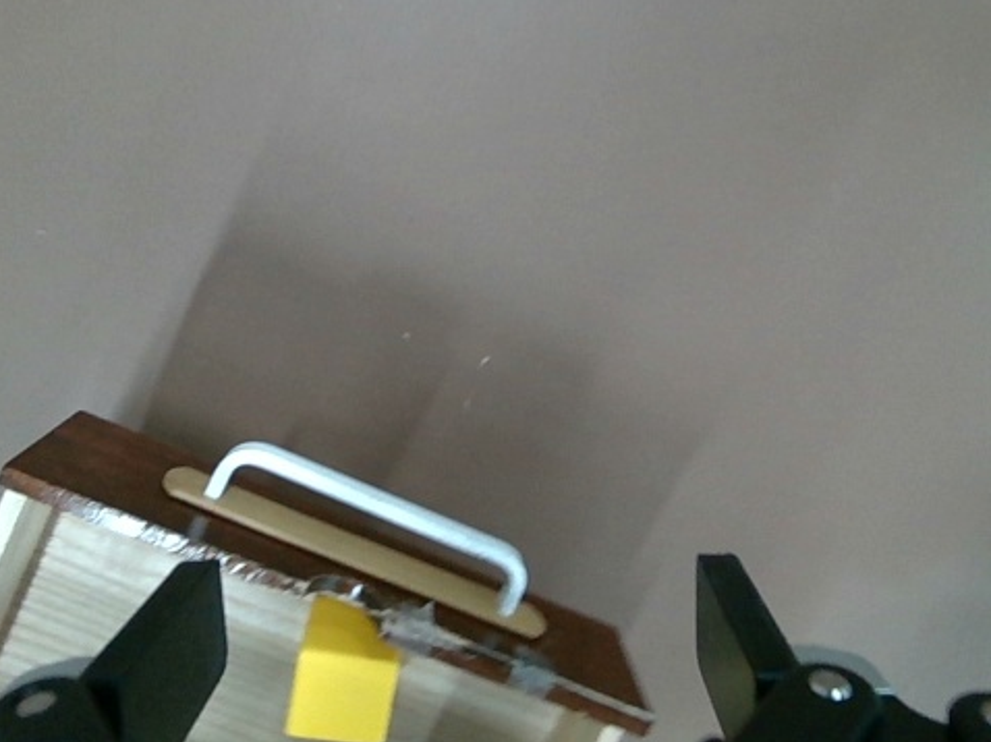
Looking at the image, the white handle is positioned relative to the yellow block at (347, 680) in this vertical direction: up.
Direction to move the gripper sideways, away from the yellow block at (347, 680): right.
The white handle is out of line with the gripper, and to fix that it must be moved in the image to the right.
